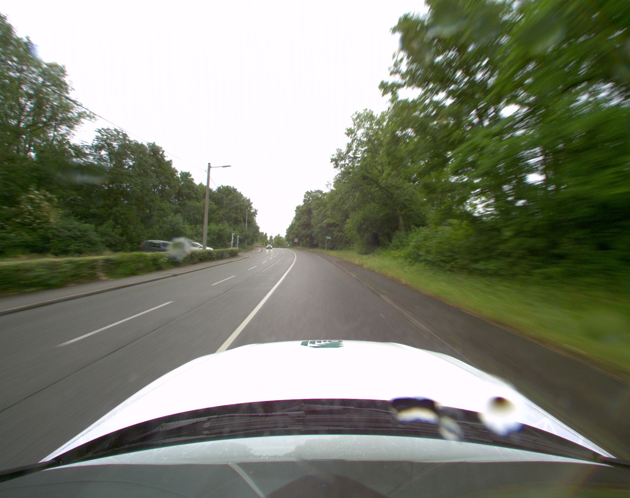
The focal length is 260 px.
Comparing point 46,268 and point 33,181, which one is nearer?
point 46,268

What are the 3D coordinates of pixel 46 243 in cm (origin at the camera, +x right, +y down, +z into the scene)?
(-2249, -48, 2177)

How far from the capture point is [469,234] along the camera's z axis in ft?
34.6

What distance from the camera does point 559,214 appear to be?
682 cm

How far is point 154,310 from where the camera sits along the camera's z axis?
6.15 meters

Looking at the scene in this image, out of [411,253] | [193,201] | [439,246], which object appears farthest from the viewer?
[193,201]

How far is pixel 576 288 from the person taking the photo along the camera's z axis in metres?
6.13

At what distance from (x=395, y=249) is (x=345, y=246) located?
23172 millimetres

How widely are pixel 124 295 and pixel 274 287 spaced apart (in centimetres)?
467

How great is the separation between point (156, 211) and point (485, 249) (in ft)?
127

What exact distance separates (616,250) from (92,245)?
35.1 metres

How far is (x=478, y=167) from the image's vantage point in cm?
550

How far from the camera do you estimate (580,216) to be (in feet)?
21.1

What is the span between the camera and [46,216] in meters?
21.4

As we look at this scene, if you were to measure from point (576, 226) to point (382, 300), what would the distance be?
20.7 feet

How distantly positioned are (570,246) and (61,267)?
15.4 m

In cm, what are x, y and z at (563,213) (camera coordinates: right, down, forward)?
(671, -95, 676)

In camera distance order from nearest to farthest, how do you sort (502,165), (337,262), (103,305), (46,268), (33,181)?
1. (502,165)
2. (103,305)
3. (46,268)
4. (337,262)
5. (33,181)

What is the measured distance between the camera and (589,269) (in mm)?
6375

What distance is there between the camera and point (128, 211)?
2997 centimetres

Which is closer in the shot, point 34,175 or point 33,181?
point 33,181

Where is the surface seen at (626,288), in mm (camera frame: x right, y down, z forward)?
(6459, 809, 5198)

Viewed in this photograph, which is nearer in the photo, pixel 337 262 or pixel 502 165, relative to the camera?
pixel 502 165
